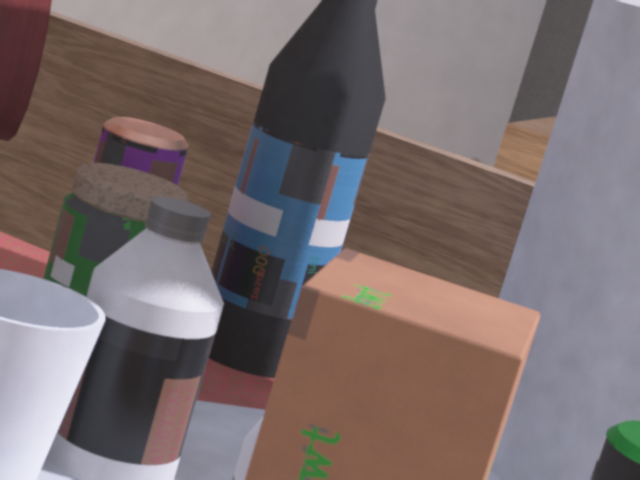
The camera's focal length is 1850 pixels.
1. please estimate depth for the bottle at pixel 144,352
879 millimeters
2. Find the difference in distance from the camera, point 12,146 versus point 555,185.
396 millimeters
3. Not the pixel distance, the real one: how far is point 12,146 from the bottle at pixel 144,352?
629 millimeters
